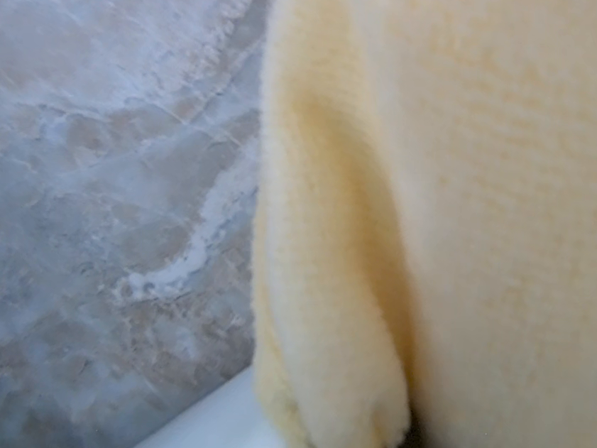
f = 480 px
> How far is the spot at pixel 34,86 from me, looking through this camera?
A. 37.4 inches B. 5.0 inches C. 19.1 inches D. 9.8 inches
B
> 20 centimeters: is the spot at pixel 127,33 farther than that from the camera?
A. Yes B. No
B
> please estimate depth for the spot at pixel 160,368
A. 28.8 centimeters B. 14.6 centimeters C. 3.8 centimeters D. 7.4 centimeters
B
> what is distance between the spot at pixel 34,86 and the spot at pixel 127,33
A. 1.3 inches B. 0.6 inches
A
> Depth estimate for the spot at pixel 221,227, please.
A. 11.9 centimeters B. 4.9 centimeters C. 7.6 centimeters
A
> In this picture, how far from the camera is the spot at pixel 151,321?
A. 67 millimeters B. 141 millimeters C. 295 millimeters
B
